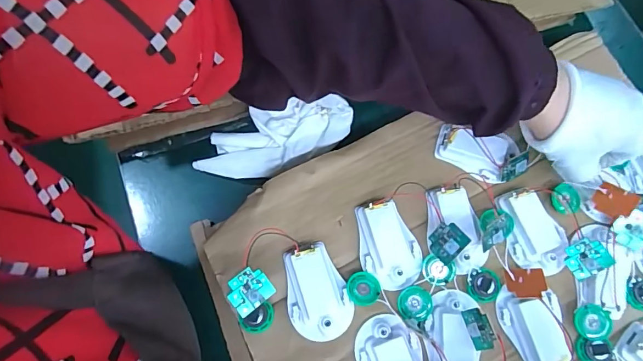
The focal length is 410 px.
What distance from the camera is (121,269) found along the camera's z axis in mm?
258

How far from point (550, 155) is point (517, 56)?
0.10 meters

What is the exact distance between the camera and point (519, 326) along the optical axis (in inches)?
12.73

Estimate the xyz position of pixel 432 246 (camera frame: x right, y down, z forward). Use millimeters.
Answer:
(96, 57, 342)

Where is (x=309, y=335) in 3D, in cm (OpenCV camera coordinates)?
(-0.9, 12.8, 32.9)

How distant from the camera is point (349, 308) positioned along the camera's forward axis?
335 millimetres

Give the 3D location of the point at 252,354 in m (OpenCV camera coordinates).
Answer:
(-0.055, 0.143, 0.333)

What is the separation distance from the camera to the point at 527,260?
1.120ft

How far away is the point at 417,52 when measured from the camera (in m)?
0.25

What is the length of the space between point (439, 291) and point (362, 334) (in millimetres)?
76

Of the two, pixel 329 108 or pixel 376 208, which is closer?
pixel 376 208

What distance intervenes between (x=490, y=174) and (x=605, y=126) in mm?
107

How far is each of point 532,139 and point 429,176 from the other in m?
0.10

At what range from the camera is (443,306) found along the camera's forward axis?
333 millimetres

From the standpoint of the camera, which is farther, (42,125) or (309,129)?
(309,129)

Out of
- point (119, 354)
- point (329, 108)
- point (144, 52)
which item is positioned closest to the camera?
point (144, 52)

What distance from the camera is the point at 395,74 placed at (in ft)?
0.85

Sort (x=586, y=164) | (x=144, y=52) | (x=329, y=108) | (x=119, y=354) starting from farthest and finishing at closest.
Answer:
(x=329, y=108)
(x=586, y=164)
(x=119, y=354)
(x=144, y=52)

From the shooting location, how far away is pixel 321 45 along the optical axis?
9.61 inches

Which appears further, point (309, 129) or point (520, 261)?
point (309, 129)

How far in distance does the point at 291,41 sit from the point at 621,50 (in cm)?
43.0

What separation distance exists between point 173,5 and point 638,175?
40.5 centimetres

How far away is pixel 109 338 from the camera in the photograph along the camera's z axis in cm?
23.1
